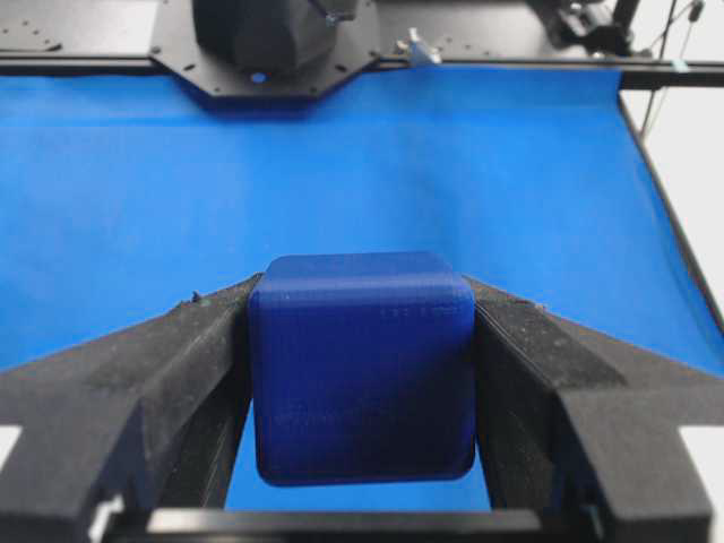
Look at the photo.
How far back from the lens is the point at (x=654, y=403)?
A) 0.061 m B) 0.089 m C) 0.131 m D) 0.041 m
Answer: B)
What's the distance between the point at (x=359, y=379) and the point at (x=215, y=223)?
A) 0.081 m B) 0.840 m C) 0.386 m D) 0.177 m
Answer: C)
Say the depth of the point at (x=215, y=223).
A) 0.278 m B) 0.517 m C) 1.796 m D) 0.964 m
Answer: B)
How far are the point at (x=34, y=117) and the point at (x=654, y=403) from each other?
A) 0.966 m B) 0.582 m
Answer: B)
